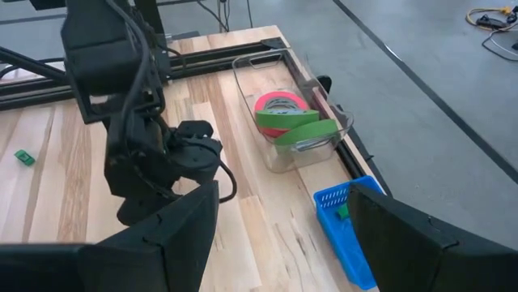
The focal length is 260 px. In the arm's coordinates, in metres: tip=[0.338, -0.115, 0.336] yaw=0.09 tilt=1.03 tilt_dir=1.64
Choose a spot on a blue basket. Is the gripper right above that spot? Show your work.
Blue basket: at (344, 231)
Spot straight below the gripper: below the image
Offset right in the image: about 0.145 m
Offset up in the image: about 0.112 m
Image right, in the arm's axes = (cos(yaw), sin(yaw)) = (cos(0.09), sin(0.09)) = (0.996, 0.090)
Image up, in the arm's axes = (-sin(yaw), cos(yaw)) = (-0.090, 0.996)
Move = offset right * image right + offset up * image up = 0.145 * (0.996, 0.090) + 0.112 * (-0.090, 0.996) = (0.134, 0.125) m
New position = tip + move = (0.338, -0.115) + (0.134, 0.125) = (0.472, 0.010) m
Length of the move = sqrt(0.134^2 + 0.125^2) = 0.183 m
Lined up (within 0.02 m)? 0.183 >= 0.02, so no
